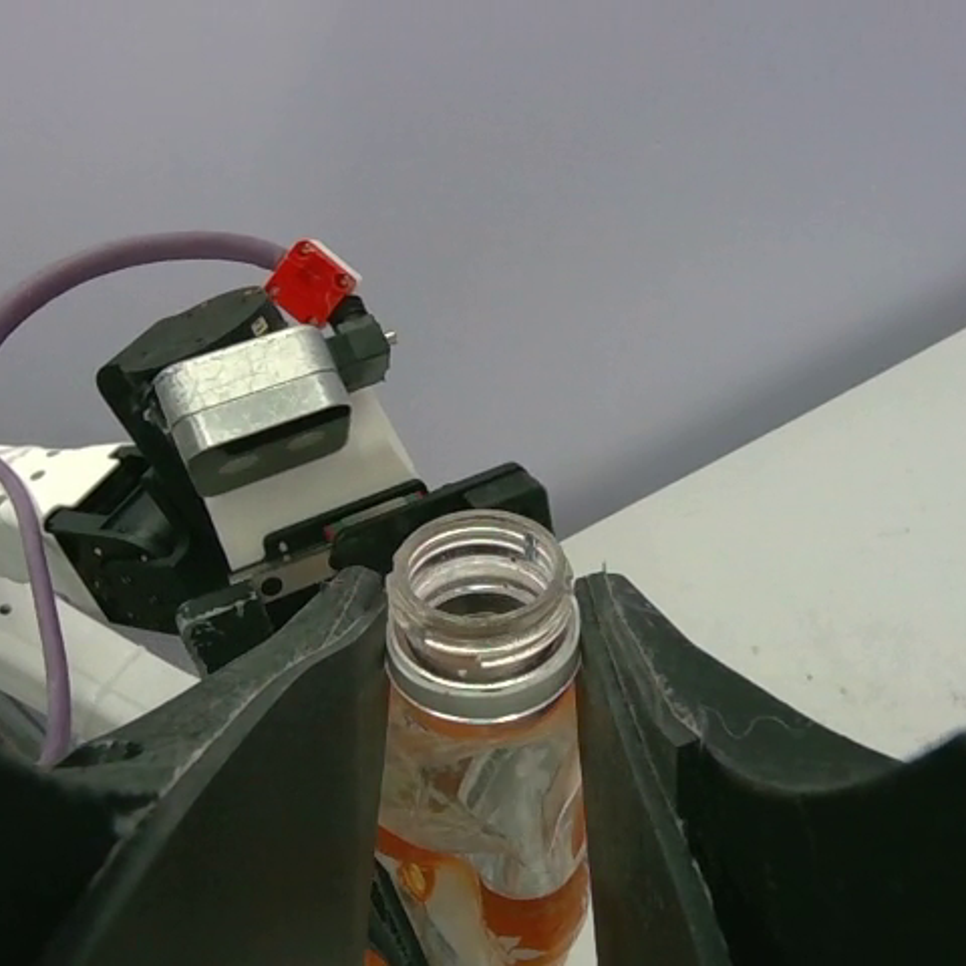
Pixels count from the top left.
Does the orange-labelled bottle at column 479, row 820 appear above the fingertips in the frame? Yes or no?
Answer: No
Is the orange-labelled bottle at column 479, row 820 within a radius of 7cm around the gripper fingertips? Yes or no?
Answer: Yes
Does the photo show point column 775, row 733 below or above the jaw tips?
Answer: Below
